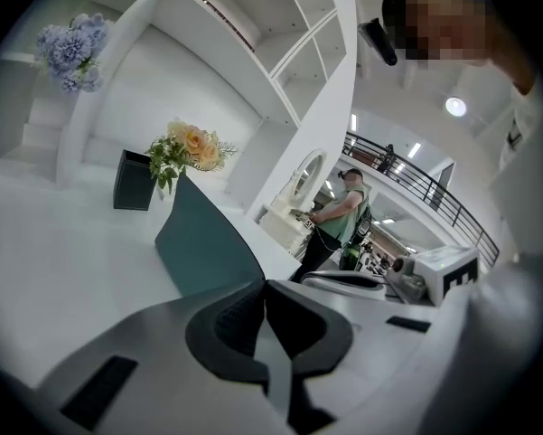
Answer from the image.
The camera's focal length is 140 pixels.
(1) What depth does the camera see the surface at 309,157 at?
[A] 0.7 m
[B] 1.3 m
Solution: B
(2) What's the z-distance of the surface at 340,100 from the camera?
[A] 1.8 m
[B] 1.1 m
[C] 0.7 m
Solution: B
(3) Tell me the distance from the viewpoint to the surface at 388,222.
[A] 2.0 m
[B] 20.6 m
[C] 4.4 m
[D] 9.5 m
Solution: C
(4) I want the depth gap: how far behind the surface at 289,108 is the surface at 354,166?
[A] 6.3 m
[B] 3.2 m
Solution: B
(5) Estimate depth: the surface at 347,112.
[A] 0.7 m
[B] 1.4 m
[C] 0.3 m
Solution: B
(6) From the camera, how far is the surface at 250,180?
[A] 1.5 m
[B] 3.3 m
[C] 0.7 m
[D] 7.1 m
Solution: C
